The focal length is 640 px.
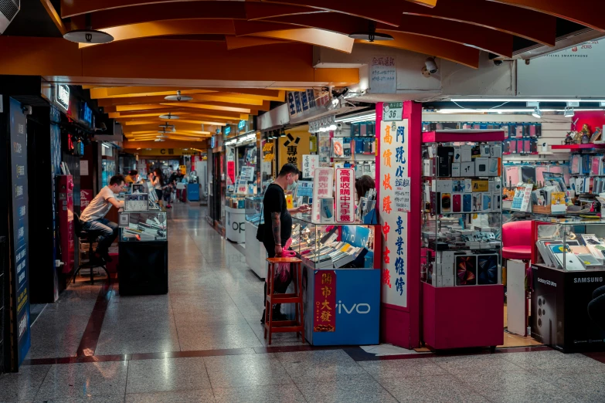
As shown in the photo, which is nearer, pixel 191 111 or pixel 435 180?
pixel 435 180

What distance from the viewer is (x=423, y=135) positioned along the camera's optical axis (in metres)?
5.86

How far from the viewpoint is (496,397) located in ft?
15.1

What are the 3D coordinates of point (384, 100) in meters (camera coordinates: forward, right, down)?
(6.11, 0.78, -0.96)

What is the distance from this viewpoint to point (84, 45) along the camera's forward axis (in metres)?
5.71

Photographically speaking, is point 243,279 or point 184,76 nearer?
point 184,76

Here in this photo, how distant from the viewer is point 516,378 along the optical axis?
5.05m

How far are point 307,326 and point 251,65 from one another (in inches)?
101

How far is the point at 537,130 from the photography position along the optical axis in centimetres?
1031

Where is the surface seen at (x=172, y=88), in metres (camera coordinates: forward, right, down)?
(8.80, -1.79, -1.56)

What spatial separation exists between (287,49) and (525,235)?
11.6 feet

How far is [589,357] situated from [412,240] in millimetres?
1844

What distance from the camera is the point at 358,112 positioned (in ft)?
24.9

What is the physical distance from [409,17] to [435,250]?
2.05 metres

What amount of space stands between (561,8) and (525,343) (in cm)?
327

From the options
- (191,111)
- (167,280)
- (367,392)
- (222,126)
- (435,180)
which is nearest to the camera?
(367,392)

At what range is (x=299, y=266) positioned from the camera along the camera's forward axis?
6.17 m

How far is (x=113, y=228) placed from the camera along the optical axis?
9.56 m

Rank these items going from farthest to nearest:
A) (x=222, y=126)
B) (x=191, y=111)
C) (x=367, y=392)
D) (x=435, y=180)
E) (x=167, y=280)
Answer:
(x=222, y=126) → (x=191, y=111) → (x=167, y=280) → (x=435, y=180) → (x=367, y=392)

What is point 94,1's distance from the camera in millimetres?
4523

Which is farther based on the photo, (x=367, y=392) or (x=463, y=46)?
(x=463, y=46)

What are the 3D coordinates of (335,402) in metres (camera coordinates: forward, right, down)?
(4.49, 0.23, 1.41)

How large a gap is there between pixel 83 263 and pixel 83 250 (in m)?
0.88
